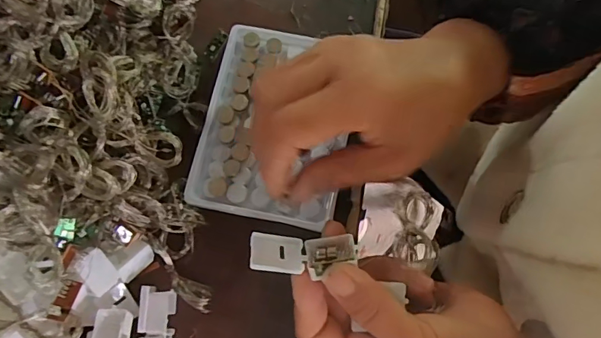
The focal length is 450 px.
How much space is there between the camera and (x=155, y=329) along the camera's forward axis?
0.269 meters

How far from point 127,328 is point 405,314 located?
15.7cm

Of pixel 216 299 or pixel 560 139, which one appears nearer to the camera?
pixel 560 139

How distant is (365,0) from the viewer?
1.134ft

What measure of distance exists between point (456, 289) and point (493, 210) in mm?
74

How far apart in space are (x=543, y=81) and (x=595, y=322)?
124mm

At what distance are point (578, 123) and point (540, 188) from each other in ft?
0.141

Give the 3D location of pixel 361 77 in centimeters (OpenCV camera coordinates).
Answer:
(2.8, -4.1, 20.3)

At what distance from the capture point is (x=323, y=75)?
207 mm

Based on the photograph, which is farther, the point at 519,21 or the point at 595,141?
the point at 519,21

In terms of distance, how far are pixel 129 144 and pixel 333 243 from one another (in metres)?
0.131

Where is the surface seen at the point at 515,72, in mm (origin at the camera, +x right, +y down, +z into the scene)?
(115, -52, 240)

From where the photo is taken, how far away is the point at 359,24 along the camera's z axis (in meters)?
0.339

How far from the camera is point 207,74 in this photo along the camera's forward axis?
0.317 metres

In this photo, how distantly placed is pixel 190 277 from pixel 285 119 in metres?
0.138

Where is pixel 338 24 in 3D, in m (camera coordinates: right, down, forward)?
(0.029, -0.109, 0.341)

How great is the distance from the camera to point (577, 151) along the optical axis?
21.1 centimetres

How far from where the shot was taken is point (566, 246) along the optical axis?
0.216 metres

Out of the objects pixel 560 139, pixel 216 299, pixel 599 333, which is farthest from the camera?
pixel 216 299

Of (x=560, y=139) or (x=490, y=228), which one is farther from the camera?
(x=490, y=228)

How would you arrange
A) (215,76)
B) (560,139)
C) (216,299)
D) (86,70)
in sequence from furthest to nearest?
(215,76), (216,299), (86,70), (560,139)

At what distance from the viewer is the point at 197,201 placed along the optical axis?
285 millimetres

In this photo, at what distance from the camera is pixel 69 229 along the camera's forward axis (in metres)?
0.251
